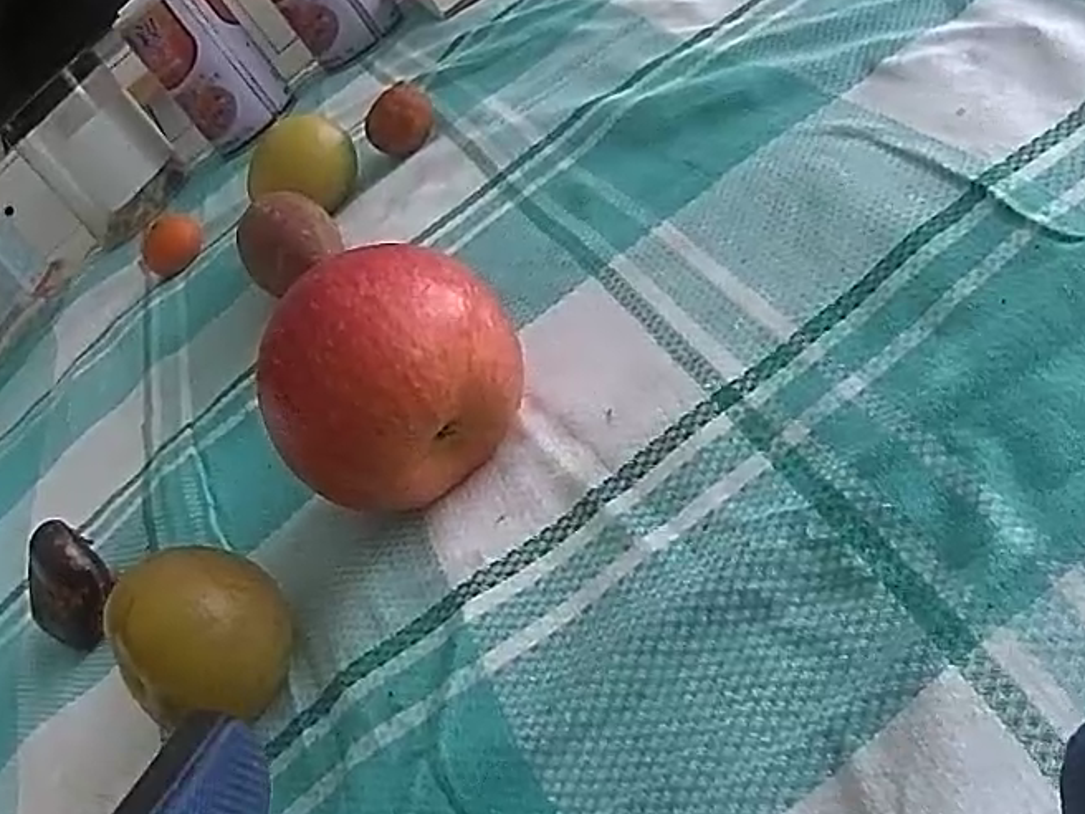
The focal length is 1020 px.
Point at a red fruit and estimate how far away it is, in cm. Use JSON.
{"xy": [391, 361], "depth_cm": 22.7}
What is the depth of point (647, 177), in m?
0.323
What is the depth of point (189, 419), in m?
0.373
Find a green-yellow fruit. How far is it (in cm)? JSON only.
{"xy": [197, 622], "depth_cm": 22.3}
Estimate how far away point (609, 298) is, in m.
0.288
